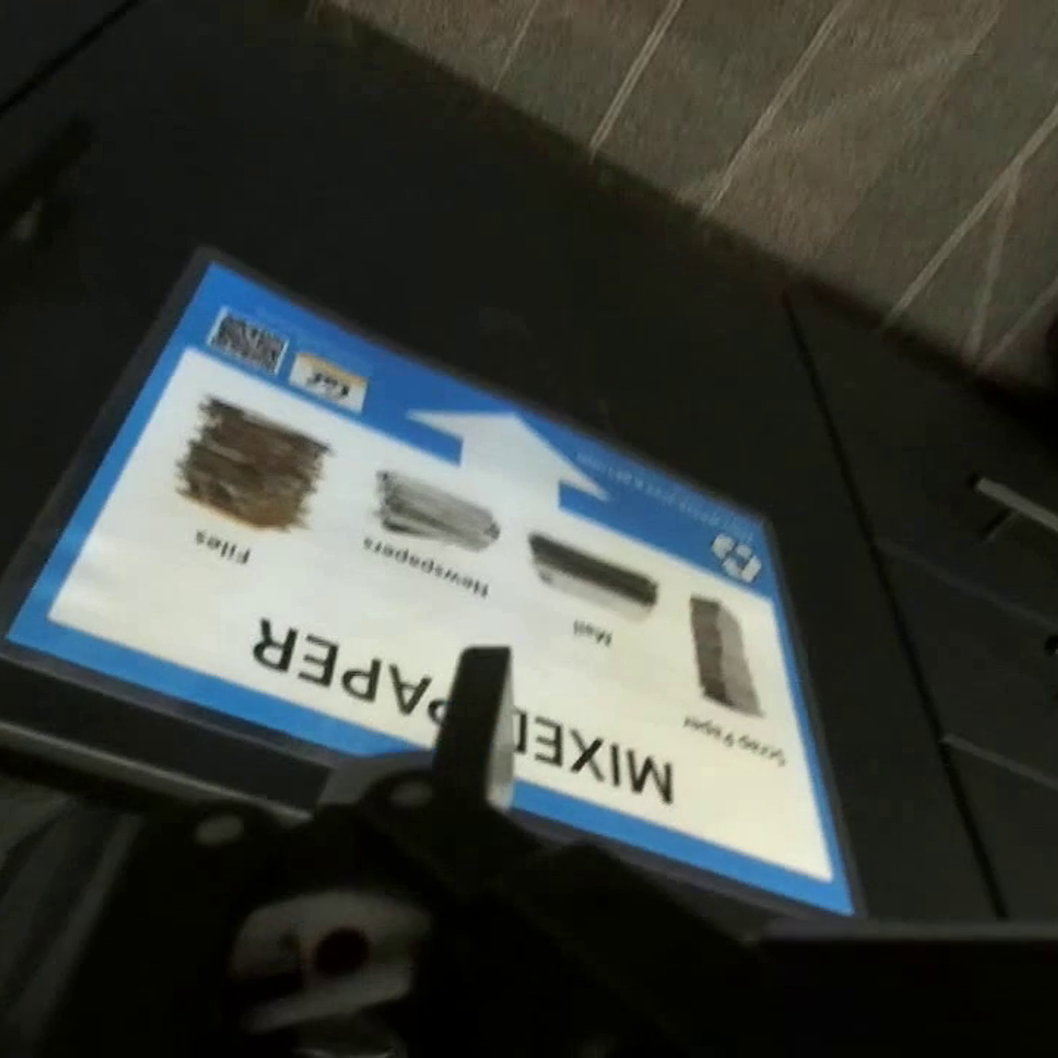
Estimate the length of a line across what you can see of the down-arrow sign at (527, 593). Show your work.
Physical size ≈ 27.6 cm
Opposite edges: (106, 447), (803, 689)
Size in the image = √((803 - 106)² + (689 - 447)²) = 738 px
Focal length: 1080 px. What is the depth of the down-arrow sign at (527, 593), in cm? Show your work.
Distance from the camera = focal length · physical size / size in the image = 1080 · 27.6 / 738 = 40.4 cm
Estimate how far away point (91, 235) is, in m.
0.405
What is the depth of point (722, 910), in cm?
33.8
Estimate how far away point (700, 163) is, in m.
0.853
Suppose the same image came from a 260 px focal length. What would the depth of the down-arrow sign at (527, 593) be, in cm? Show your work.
Distance from the camera = focal length · physical size / size in the image = 260 · 27.6 / 738 = 9.7 cm
